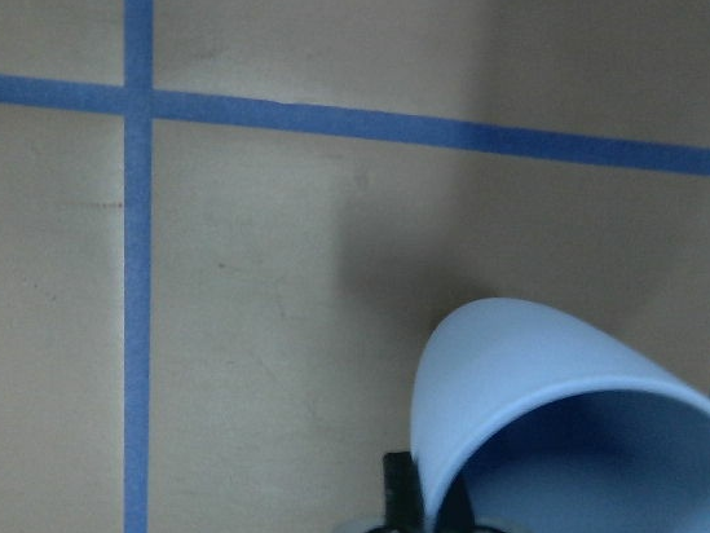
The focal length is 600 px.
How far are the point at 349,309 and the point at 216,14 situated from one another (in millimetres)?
117

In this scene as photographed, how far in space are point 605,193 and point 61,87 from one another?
202mm

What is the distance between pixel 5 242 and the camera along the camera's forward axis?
233 millimetres

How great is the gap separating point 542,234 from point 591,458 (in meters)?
0.082

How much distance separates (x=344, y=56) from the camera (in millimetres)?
211

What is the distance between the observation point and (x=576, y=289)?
0.231m

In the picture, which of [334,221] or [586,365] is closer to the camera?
[586,365]

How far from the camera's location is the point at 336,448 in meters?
0.253

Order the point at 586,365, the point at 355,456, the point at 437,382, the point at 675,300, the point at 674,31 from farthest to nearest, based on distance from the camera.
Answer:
the point at 355,456
the point at 675,300
the point at 674,31
the point at 437,382
the point at 586,365

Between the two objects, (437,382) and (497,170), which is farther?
(497,170)

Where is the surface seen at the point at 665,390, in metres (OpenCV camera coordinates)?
(0.076, 0.030, 0.143)

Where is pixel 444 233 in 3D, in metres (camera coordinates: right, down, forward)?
(0.034, -0.013, 0.227)

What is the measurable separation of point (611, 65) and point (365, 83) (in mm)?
87

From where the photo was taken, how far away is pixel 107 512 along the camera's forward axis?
0.265 m

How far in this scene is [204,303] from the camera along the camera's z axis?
9.35 inches

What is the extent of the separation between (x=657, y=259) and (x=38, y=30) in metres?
0.241

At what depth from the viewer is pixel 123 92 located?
0.217 metres

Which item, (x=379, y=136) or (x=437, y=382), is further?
(x=379, y=136)

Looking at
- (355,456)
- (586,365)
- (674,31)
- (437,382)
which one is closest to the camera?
(586,365)

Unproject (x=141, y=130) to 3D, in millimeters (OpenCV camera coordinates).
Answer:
(-77, -49, 220)

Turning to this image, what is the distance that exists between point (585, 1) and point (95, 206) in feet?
0.628

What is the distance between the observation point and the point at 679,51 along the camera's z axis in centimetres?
20.6

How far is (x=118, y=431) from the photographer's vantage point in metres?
0.254
